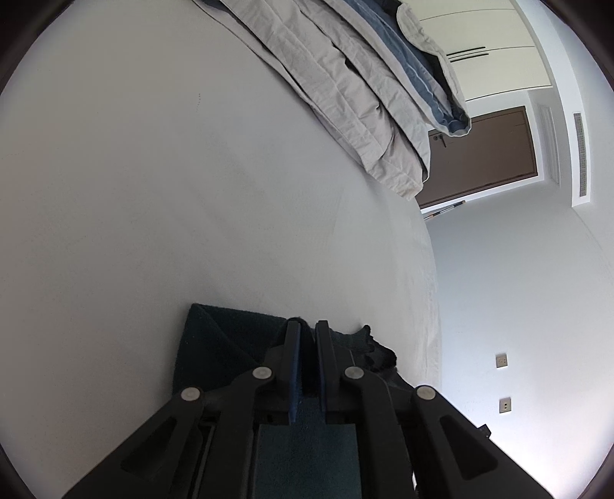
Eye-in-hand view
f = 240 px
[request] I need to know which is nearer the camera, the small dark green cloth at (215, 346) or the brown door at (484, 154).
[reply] small dark green cloth
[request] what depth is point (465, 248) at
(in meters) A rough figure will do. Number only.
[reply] 1.91
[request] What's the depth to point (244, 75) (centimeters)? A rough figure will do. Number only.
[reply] 25
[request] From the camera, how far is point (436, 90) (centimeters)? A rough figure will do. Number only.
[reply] 39
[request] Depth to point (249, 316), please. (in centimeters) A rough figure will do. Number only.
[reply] 17
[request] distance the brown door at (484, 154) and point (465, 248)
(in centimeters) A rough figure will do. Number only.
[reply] 119
